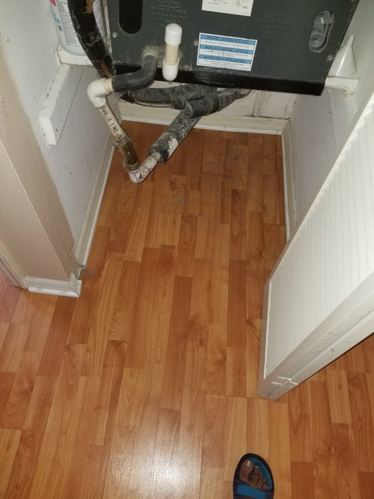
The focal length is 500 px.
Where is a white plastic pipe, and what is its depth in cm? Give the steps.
Pixel: (171, 51)
Edge pixels: (169, 81), (174, 22)
Apparent span = √((174 − 169)² + (81 − 22)²) = 59 px
Real span ≈ 12.0 cm
Distance from the camera = focal length × real span ÷ apparent span = 500 × 12.0 ÷ 59 = 101.7 cm
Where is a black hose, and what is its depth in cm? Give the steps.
Pixel: (169, 95)
Edge pixels: (122, 98), (216, 91)
Apparent span = √((216 − 122)² + (98 − 91)²) = 94 px
Real span ≈ 25.0 cm
Distance from the camera = focal length × real span ÷ apparent span = 500 × 25.0 ÷ 94 = 133.0 cm
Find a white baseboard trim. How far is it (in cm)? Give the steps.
Pixel: (205, 121)
Edge pixels: (118, 111), (283, 127)
Apparent span = √((283 − 118)² + (127 − 111)²) = 166 px
Real span ≈ 58.3 cm
Distance from the camera = focal length × real span ÷ apparent span = 500 × 58.3 ÷ 166 = 175.6 cm
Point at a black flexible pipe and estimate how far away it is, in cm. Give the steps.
Pixel: (191, 120)
Edge pixels: (148, 155), (237, 88)
Apparent span = √((237 − 148)² + (155 − 88)²) = 111 px
Real span ≈ 31.0 cm
Distance from the camera = focal length × real span ÷ apparent span = 500 × 31.0 ÷ 111 = 139.6 cm
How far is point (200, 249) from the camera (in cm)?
153.7
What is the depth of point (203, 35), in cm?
104.7
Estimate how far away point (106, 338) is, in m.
1.381
